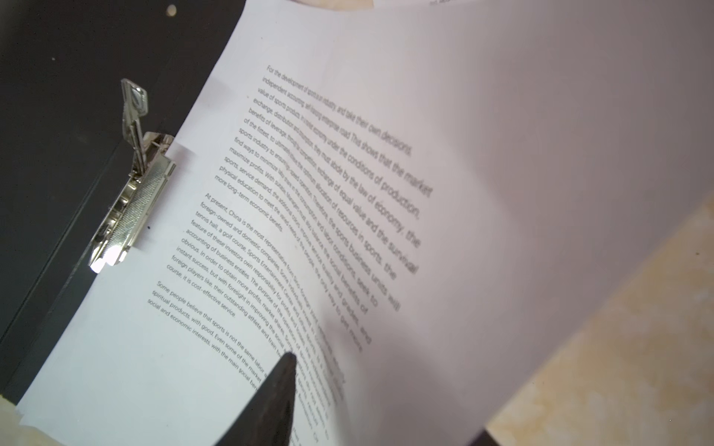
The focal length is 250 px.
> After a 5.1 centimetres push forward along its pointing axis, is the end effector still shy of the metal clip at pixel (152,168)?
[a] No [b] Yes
b
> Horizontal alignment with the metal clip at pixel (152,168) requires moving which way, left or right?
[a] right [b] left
b
